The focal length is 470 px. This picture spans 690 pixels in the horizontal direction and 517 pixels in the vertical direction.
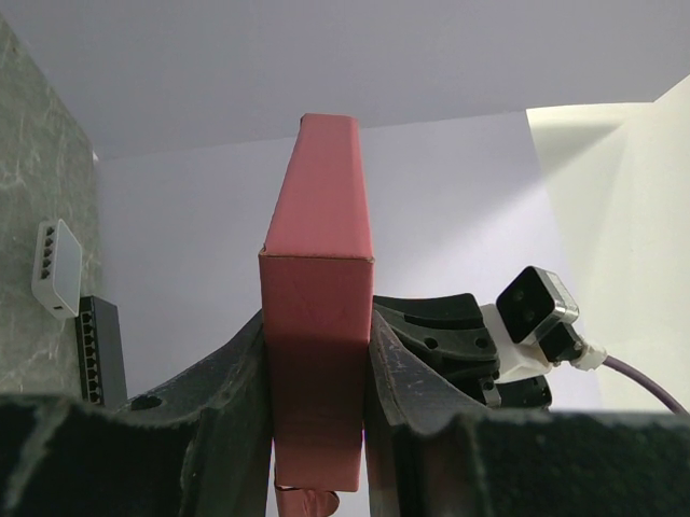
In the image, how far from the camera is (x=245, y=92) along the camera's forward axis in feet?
2.527

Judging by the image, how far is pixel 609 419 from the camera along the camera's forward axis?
0.034 meters

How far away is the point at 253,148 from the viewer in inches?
35.69

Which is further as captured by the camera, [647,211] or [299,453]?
[647,211]

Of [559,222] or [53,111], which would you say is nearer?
[53,111]

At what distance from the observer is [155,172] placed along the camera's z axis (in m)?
0.862

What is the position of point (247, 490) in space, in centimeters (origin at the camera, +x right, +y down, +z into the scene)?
(-1.8, 4.3, 8.6)

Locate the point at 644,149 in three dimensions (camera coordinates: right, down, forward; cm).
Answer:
(72.8, -26.6, 112.7)

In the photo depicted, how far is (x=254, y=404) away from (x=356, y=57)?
74.8cm

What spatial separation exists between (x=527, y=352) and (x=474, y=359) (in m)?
0.050

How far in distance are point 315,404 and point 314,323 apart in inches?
1.06

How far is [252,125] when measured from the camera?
861 millimetres

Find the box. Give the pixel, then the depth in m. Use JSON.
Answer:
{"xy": [316, 269], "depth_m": 0.102}

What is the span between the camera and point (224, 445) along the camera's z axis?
0.225 feet

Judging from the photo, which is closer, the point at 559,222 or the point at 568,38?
the point at 568,38

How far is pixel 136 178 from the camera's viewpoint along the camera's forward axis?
2.802 feet

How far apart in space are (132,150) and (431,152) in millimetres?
584

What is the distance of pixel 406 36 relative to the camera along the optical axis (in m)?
0.724
